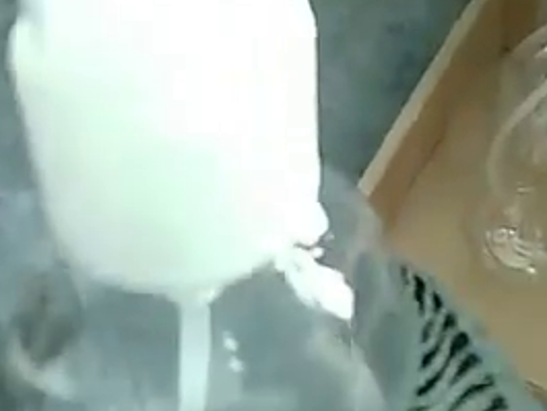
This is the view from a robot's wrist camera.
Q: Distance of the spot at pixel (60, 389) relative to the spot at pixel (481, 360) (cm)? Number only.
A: 4.5
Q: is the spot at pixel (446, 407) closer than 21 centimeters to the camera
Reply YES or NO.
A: YES
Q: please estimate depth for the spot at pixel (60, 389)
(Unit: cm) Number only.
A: 10.1
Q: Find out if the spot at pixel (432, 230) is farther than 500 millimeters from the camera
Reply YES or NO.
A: NO
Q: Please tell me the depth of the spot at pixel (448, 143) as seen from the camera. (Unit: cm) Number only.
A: 35.4
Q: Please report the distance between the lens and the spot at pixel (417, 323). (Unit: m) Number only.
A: 0.109
